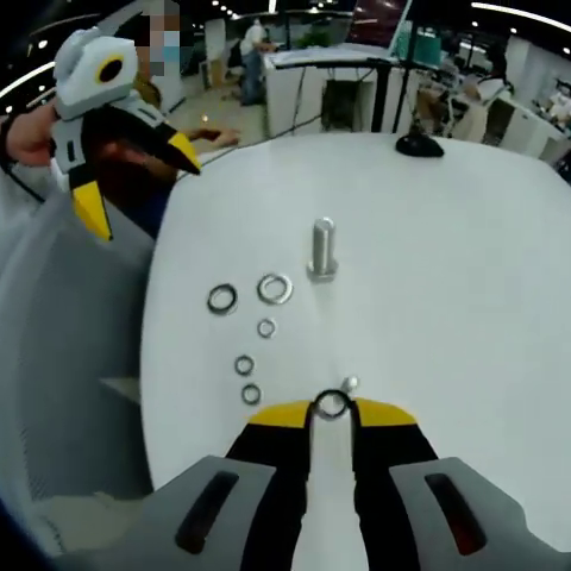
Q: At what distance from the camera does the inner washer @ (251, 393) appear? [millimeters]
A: 197 mm
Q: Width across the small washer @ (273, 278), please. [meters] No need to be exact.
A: 0.04 m
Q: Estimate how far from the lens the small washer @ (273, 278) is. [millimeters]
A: 259 mm
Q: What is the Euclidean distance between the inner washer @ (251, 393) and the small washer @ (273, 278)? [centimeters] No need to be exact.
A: 12 cm
